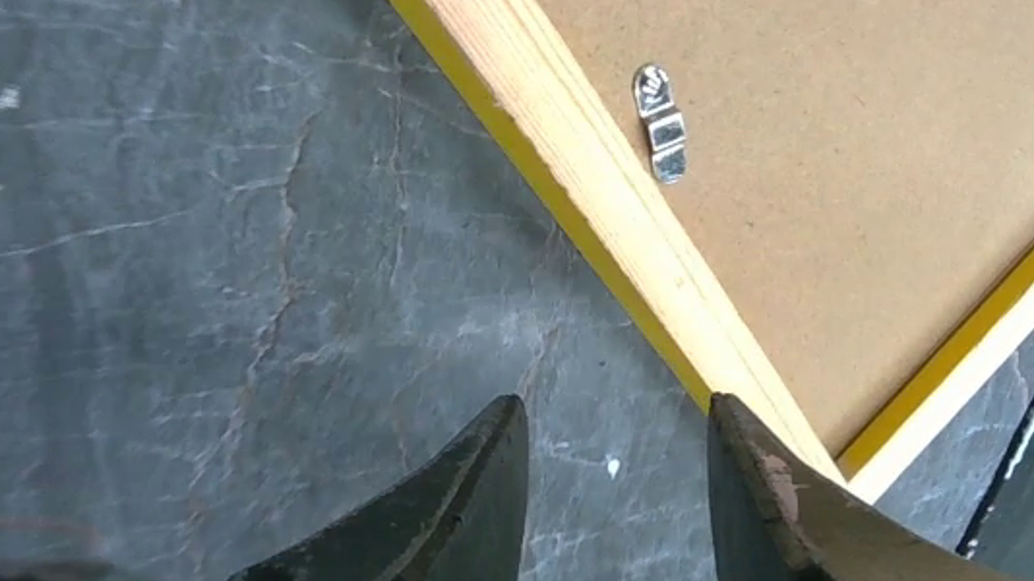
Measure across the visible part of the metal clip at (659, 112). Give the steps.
Physical span ≈ 2.4 cm
Opposite edges: (647, 64), (676, 181)
Span in pixels = √((676 − 647)² + (181 − 64)²) = 121 px
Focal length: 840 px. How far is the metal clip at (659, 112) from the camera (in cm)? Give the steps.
Distance = focal length × physical span ÷ span in pixels = 840 × 2.4 ÷ 121 = 16.7 cm
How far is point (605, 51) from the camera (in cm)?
15.2
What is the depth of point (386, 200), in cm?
15.1
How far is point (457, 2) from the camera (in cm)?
12.7
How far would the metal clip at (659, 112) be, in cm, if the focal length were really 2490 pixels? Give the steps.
Distance = focal length × physical span ÷ span in pixels = 2490 × 2.4 ÷ 121 = 49.4 cm
